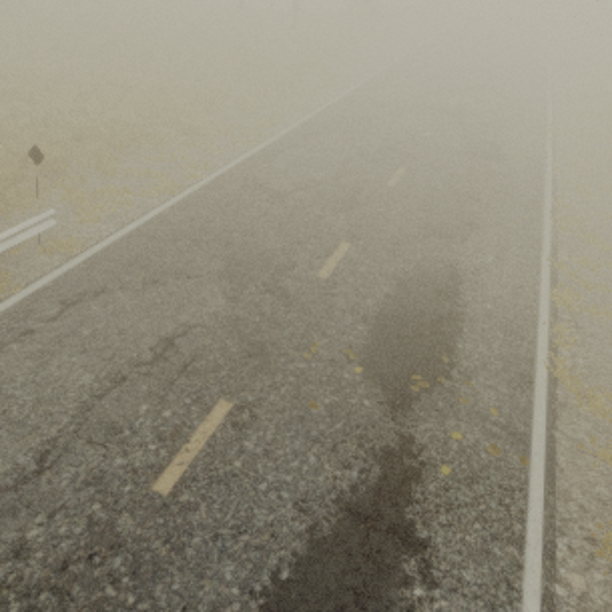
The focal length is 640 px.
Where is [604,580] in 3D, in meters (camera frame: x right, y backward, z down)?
(3.03, -6.87, 2.75)

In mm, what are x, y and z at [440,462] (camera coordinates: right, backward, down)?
(1537, -7593, 1753)

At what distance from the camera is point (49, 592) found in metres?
5.50

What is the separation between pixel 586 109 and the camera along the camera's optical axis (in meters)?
27.5

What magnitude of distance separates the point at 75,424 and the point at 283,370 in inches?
104

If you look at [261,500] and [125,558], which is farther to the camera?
[261,500]

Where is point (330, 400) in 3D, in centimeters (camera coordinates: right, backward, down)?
(29, -812, 113)

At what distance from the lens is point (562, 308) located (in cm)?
1161

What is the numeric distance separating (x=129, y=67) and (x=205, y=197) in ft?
36.8

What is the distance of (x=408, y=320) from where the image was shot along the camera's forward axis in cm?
1002

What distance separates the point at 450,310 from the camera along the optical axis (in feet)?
34.5

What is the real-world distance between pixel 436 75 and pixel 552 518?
79.5 feet

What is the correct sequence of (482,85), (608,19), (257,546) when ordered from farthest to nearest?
1. (608,19)
2. (482,85)
3. (257,546)

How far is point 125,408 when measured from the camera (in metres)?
7.44

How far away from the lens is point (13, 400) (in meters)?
7.32

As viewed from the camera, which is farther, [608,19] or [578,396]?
[608,19]

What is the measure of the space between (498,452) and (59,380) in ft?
17.4

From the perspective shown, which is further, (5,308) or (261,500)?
(5,308)

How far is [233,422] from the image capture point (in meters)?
7.51

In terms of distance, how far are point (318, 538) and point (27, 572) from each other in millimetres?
2597

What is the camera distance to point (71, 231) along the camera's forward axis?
37.2 ft

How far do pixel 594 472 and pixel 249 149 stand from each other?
36.9ft

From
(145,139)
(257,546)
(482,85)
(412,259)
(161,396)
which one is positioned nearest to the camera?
(257,546)
